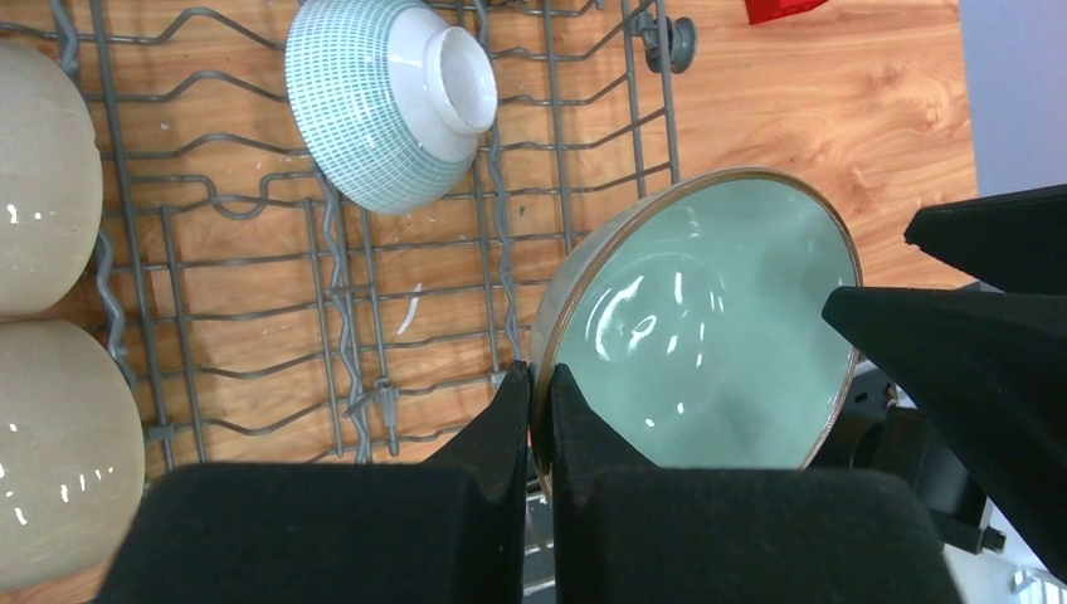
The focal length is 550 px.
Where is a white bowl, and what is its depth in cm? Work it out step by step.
Pixel: (390, 82)
Edge pixels: (292, 106), (496, 106)
Span in pixels = 496 - 292 = 204 px
Actual span ≈ 9.3 cm
Distance from the camera = focal length × actual span / span in pixels = 550 × 9.3 / 204 = 25.1 cm
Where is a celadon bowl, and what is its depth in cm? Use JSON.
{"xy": [709, 361], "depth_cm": 19.0}
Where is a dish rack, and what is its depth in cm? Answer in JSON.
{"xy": [142, 267], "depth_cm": 28.3}
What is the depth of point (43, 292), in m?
0.22
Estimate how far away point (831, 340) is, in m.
0.18
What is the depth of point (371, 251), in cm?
31.8
